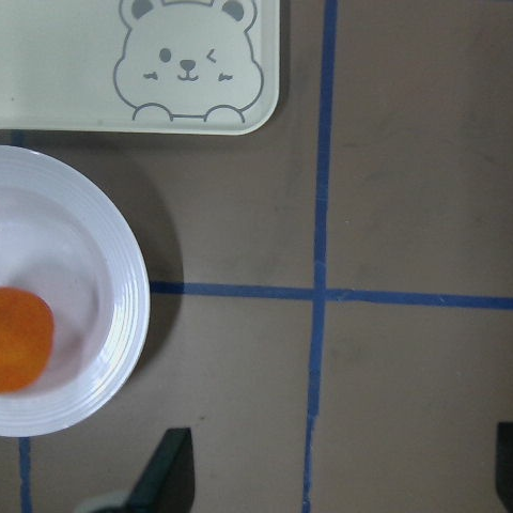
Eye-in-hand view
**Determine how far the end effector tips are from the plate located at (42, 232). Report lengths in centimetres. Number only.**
33.3

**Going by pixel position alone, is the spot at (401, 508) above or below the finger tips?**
below

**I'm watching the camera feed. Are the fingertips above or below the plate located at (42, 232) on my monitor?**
below

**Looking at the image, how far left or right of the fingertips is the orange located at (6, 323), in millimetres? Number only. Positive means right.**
-229

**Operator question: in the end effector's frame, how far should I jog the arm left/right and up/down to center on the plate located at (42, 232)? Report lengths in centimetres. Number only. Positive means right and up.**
(-22.3, 5.6)

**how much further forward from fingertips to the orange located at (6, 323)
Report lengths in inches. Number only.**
7.9

